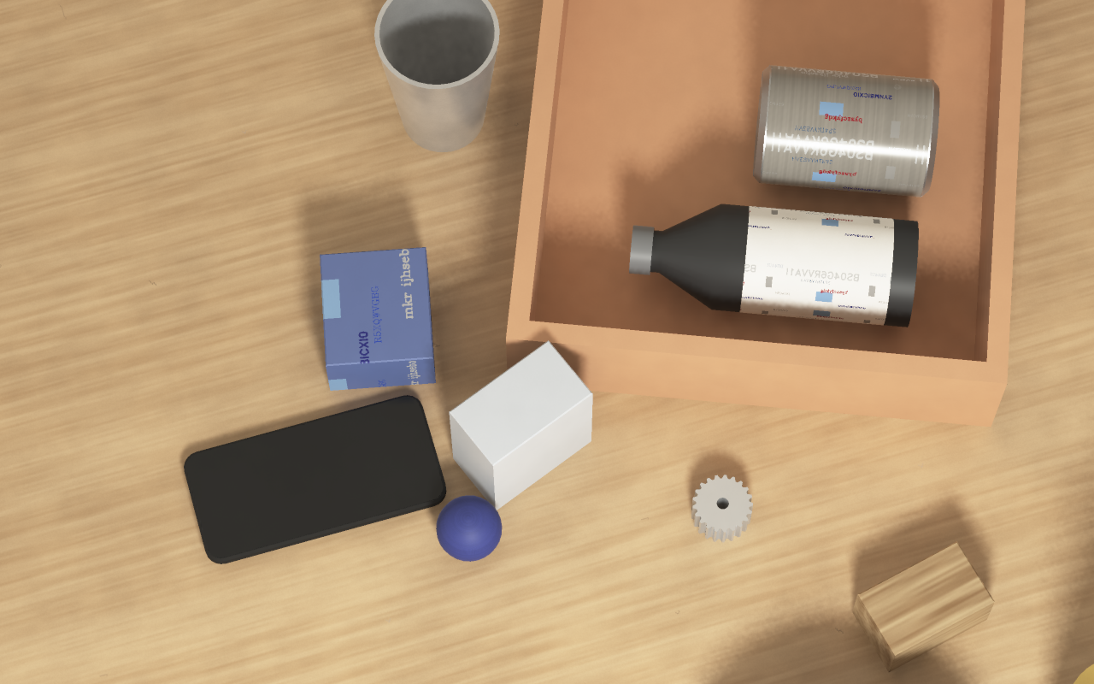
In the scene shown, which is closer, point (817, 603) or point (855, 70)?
point (817, 603)

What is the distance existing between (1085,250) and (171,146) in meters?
0.585

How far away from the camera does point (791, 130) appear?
1.935 meters

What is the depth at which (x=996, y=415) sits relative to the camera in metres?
1.943

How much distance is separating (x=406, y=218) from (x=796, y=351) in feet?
0.911

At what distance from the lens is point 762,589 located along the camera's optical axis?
6.241ft

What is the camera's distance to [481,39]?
1.958 metres

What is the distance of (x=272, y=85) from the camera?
2028 millimetres

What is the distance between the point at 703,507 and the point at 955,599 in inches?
6.36

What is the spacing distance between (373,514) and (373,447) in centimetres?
4.3

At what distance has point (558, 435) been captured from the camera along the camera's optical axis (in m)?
1.881

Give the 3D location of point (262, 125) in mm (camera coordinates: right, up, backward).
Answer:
(-182, 139, -2017)

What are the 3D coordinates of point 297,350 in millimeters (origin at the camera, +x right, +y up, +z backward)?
(-155, -6, -1960)

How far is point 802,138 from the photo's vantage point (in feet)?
6.351

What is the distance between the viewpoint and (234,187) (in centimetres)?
200.1

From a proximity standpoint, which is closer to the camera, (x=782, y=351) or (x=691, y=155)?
(x=782, y=351)
